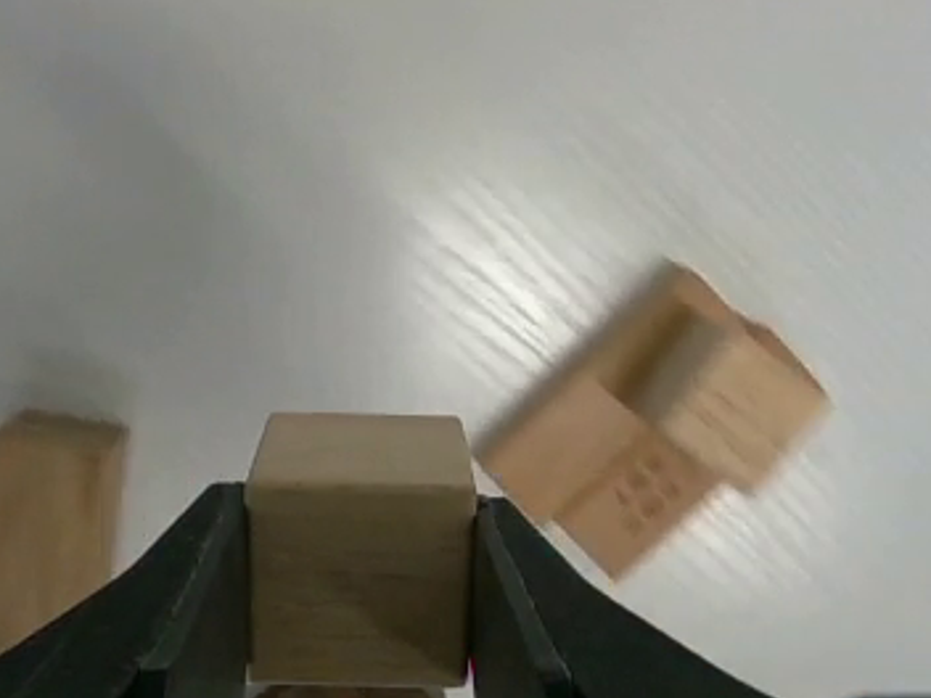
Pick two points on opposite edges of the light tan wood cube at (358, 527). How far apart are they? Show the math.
Physical span ~ 3.8 cm
Endpoints: (354, 686), (361, 417)
Apparent span = sqrt((361 - 354)**2 + (686 - 417)**2) = 269 px
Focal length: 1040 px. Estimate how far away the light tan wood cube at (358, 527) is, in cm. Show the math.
Depth = focal length * physical span / apparent span = 1040 * 3.8 / 269 = 14.7 cm
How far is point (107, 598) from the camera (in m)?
0.099
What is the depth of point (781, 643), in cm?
29.6
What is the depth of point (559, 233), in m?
0.275
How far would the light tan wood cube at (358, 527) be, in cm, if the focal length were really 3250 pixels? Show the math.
Depth = focal length * physical span / apparent span = 3250 * 3.8 / 269 = 45.9 cm
